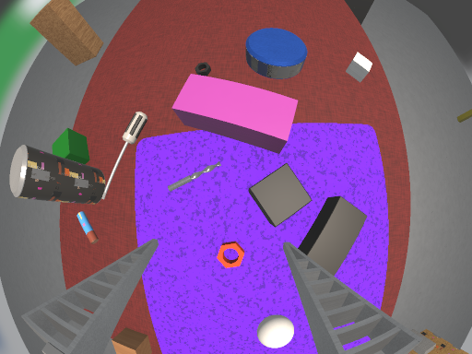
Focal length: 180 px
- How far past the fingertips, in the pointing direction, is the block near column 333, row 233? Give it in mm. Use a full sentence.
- The gripper's remaining advance to be level with the block near column 333, row 233 is 36 millimeters.
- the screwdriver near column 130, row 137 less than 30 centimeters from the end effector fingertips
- yes
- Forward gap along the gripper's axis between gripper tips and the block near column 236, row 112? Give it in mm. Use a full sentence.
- Depth-wise, along the approach, the block near column 236, row 112 lies in front of the fingers by 74 millimeters.
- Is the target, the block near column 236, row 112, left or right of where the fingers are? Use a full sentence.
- To center on the block near column 236, row 112, the arm must translate right.
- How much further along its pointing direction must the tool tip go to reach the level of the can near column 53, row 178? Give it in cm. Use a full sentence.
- The fingertips would come level with the can near column 53, row 178 after a forward move of 1.4 centimeters.
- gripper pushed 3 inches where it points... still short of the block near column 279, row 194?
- no
